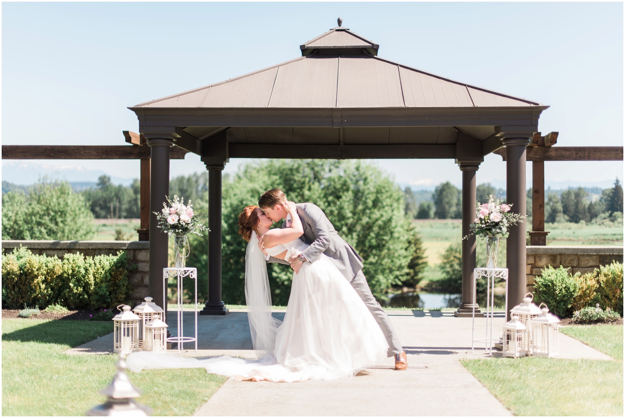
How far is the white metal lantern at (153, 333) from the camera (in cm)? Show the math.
Edge pixels: (157, 315), (154, 351)
Actual span ≈ 42.5 cm
Span in the image = √((157 − 154)² + (351 − 315)²) = 36 px
Focal length ≈ 510 px
Depth = focal length × actual span / span in the image = 510 × 42.5 / 36 = 602.1 cm
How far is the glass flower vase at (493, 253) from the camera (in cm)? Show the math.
Edge pixels: (493, 236), (491, 268)
Actual span ≈ 38.1 cm
Span in the image = √((493 − 491)² + (268 − 236)²) = 32 px
Depth = focal length × actual span / span in the image = 510 × 38.1 / 32 = 607.2 cm
